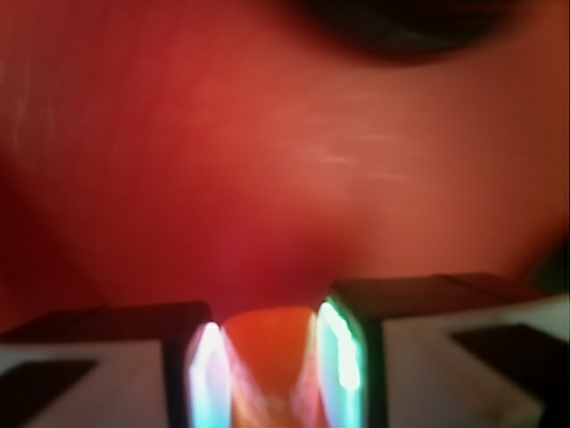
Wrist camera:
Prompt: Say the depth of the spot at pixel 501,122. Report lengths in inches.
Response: 3.6 in

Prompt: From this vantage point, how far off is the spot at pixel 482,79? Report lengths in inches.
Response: 3.5 in

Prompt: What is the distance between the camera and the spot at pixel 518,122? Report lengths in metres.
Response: 0.091 m

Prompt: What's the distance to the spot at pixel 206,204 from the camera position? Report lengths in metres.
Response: 0.091 m

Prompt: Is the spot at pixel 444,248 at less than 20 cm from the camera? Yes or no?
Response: Yes

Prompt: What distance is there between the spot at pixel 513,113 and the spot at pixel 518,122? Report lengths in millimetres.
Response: 4 mm

